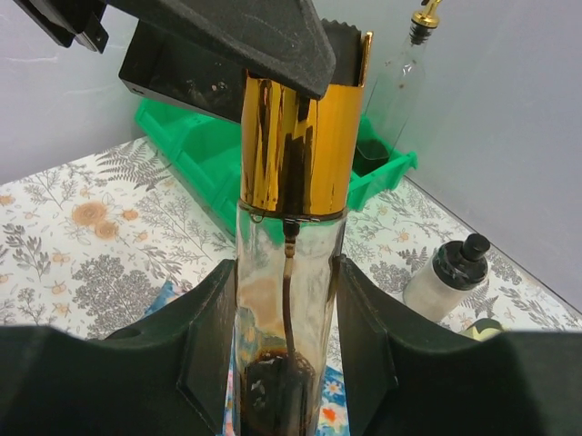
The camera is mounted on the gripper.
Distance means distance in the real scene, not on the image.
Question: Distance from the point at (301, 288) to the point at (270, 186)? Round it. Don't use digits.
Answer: four centimetres

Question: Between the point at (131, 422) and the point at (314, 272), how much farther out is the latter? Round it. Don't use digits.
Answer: seven centimetres

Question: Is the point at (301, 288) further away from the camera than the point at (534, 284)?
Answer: no

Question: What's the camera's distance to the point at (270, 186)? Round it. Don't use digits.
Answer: twelve centimetres

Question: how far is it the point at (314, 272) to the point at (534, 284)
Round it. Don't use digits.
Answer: fifty-six centimetres

